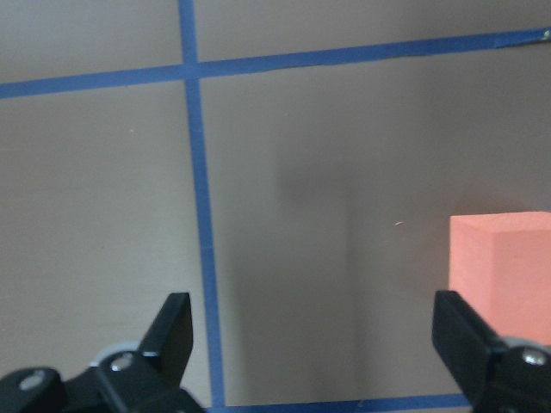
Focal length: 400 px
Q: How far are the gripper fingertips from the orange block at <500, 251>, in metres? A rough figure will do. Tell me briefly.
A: From the end effector fingertips to the orange block at <500, 251> it is 0.11m.
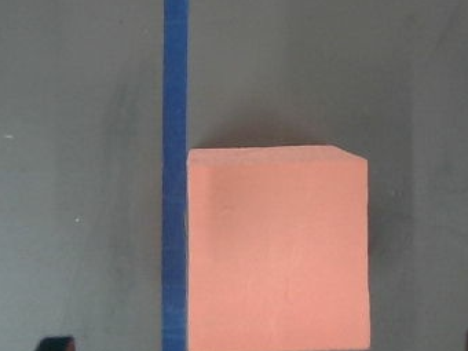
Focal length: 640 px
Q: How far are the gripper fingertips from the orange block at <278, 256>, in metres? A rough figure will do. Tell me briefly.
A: From the end effector fingertips to the orange block at <278, 256> it is 0.05m.
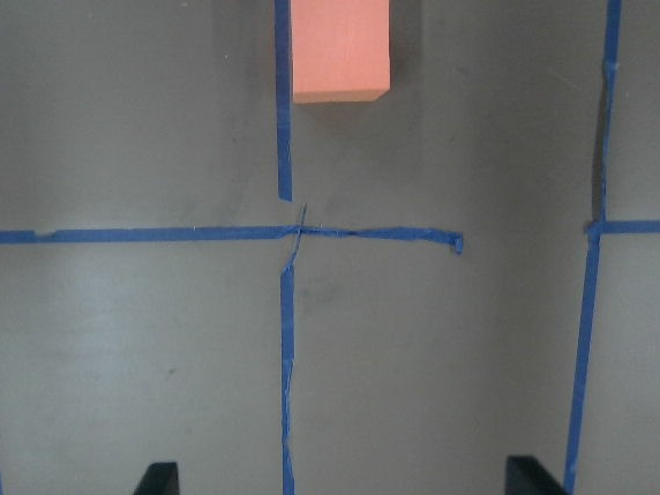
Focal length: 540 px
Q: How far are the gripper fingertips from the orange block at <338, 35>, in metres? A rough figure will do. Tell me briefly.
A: From the end effector fingertips to the orange block at <338, 35> it is 0.26m.
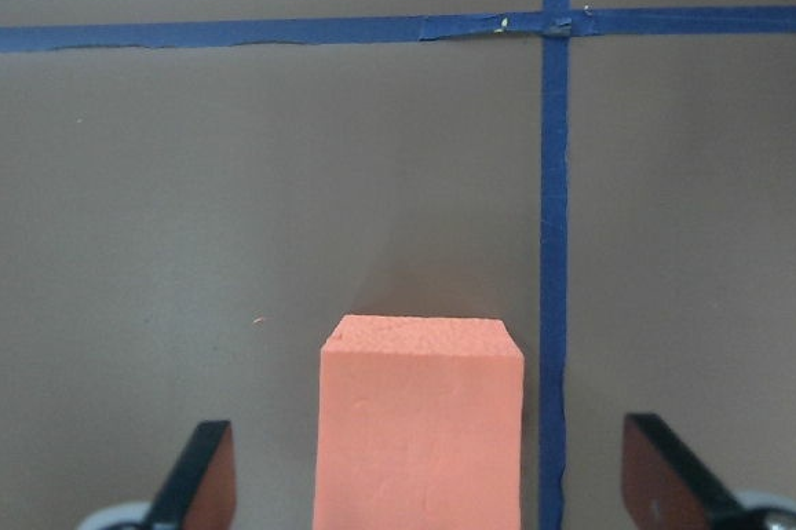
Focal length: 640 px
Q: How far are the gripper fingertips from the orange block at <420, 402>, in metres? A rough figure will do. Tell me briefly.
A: From the end effector fingertips to the orange block at <420, 402> it is 0.02m.
